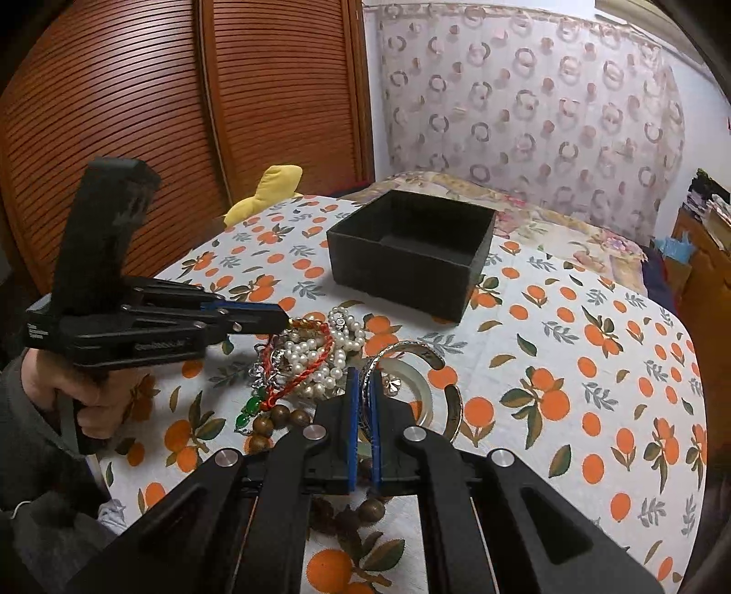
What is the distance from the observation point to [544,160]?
143.7cm

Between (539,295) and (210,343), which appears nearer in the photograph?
(210,343)

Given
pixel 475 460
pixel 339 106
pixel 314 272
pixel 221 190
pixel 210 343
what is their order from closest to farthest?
1. pixel 475 460
2. pixel 210 343
3. pixel 314 272
4. pixel 221 190
5. pixel 339 106

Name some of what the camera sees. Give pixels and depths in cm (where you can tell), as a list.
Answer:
- silver cuff bangle [411,354]
- pale jade bangle [421,389]
- wooden slatted wardrobe [183,114]: 56.1 cm
- red cord bracelet [315,365]
- green pendant [249,409]: 17.9 cm
- yellow plush toy [270,188]: 59.5 cm

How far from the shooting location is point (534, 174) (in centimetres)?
155.2

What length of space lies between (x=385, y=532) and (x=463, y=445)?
7.0cm

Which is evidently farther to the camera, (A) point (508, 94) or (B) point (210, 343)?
(A) point (508, 94)

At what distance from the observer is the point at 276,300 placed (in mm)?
268

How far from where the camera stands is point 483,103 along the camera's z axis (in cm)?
143.8

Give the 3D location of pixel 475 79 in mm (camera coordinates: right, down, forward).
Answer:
(771, -1581, 1344)

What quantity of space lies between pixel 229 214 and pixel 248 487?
61.6 cm

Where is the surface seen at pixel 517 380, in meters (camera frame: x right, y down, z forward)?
(0.112, 0.052, 0.178)

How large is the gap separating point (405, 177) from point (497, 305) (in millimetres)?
1244

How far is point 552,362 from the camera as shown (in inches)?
7.29

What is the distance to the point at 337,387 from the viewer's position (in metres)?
0.174

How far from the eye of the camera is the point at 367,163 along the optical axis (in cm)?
133.8

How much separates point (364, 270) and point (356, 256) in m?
0.015

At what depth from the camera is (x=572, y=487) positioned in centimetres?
11.1
